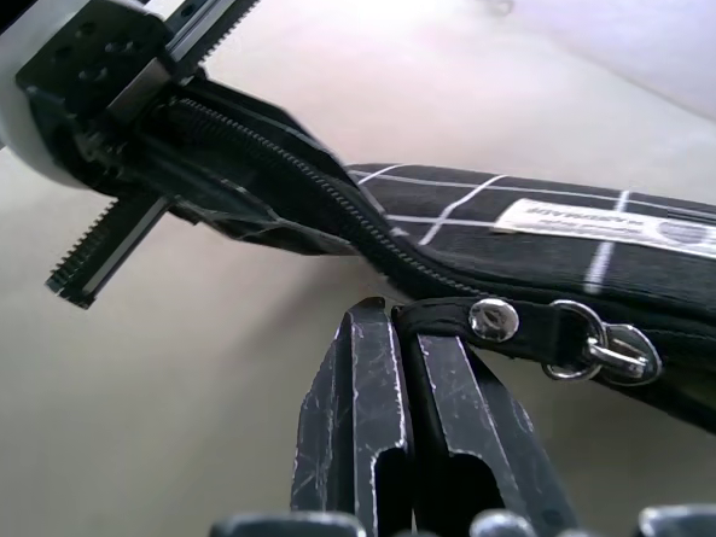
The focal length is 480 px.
| nearer to lens (the surface at (277, 180) / the surface at (158, 204)) | The surface at (277, 180) |
| true distance the surface at (277, 180) to the surface at (444, 315) | 5.8 centimetres |
| estimated 3D distance, the surface at (400, 91) to the surface at (173, 391) | 19.8 centimetres |
| the surface at (675, 226) depth estimate | 11.2 centimetres |
| camera-to-surface at (400, 91) distance | 27.2 centimetres |
